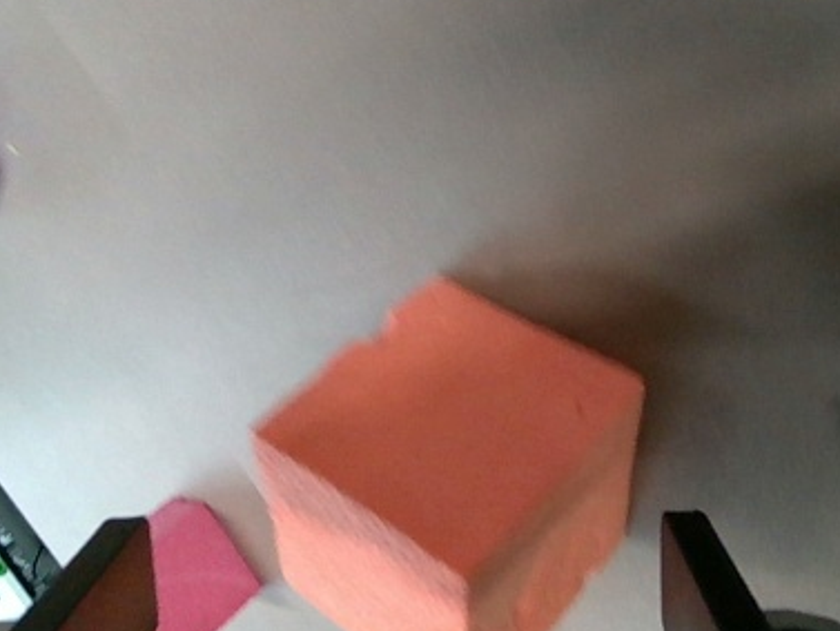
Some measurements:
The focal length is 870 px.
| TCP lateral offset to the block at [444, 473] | right 6 millimeters |
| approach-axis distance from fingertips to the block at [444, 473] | 7 millimeters |
